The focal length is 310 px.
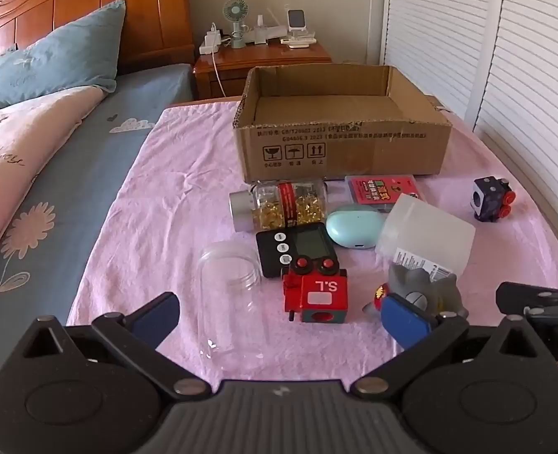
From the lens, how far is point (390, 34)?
112.0 centimetres

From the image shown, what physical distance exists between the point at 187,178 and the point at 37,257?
31.2 centimetres

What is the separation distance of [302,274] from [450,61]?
0.896 metres

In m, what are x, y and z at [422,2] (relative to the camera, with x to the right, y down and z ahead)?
(0.504, -0.786, 0.790)

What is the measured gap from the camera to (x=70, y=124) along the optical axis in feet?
2.268

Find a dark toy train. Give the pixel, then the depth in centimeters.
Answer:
(490, 202), 28.1 centimeters

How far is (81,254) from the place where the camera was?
411 millimetres

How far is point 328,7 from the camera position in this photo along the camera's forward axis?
1.116 m

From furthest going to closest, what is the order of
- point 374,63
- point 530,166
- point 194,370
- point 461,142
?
point 374,63
point 530,166
point 461,142
point 194,370

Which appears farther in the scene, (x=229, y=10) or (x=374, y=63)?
(x=374, y=63)

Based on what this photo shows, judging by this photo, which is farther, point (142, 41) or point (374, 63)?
point (374, 63)

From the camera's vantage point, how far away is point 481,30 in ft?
1.806

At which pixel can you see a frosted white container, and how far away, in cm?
(425, 238), 24.6 cm

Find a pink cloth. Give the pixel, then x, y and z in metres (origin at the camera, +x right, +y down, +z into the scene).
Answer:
(185,192), at (-0.113, -0.041, 0.361)

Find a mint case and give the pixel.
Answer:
(353, 229)

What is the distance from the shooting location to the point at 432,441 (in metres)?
0.040

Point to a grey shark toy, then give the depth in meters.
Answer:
(425, 290), 0.198 meters

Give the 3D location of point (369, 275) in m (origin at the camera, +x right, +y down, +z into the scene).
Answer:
(0.082, 0.044, 0.270)

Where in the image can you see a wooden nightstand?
(263, 62)

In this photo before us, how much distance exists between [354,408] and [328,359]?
180mm

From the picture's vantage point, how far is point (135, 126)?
2.288 feet

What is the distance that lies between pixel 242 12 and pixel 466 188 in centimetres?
106.3

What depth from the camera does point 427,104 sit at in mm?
362
